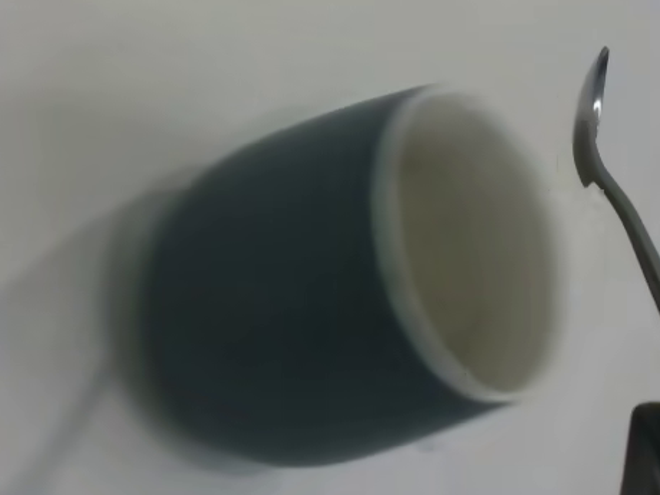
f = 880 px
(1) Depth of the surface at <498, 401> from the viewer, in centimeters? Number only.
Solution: 19.5
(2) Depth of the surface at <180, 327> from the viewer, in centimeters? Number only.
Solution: 22.6
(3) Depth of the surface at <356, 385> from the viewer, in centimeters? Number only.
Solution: 19.7
